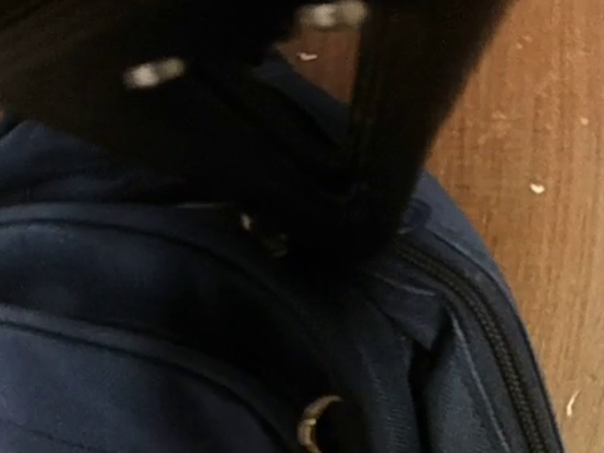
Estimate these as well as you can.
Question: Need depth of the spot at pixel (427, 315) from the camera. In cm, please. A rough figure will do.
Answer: The estimated depth of the spot at pixel (427, 315) from the camera is 11 centimeters.

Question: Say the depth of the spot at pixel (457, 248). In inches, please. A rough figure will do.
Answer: From the lens, the spot at pixel (457, 248) is about 4 inches away.

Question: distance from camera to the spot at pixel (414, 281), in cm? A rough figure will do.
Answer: Looking through the camera, the spot at pixel (414, 281) is about 11 centimeters away.

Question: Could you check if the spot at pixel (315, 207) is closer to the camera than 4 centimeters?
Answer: No

